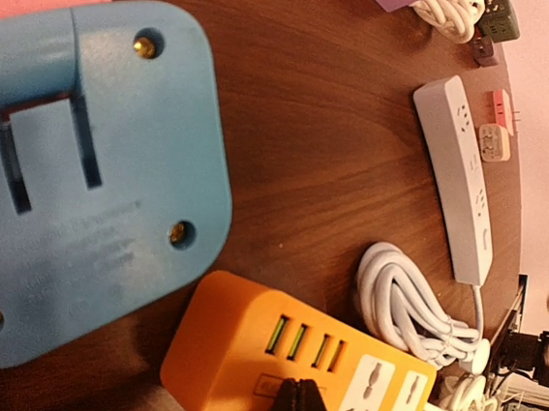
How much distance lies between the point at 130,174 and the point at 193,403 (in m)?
0.065

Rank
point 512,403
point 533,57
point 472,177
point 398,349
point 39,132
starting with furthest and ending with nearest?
point 512,403 → point 533,57 → point 472,177 → point 398,349 → point 39,132

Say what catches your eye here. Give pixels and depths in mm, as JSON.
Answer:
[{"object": "blue adapter", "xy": [93, 176], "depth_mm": 49}]

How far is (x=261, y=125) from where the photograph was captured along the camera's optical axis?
0.126 metres

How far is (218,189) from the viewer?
64mm

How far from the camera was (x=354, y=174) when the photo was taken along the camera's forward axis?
0.530 feet

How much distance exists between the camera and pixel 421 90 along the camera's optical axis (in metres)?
0.198

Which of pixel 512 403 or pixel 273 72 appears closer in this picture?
pixel 273 72

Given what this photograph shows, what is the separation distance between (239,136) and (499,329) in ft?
1.709

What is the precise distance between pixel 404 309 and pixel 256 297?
10.3 cm

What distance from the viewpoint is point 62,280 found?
4.6cm

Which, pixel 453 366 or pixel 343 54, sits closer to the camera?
pixel 343 54

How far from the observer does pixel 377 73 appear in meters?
0.178

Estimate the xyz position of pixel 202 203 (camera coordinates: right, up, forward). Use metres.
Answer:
(-0.014, 0.000, 0.063)

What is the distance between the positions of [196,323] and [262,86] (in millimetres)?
92

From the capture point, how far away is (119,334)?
0.295 ft

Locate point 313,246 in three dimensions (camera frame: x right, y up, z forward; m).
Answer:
(0.017, -0.018, 0.143)

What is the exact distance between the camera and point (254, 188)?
0.124 metres
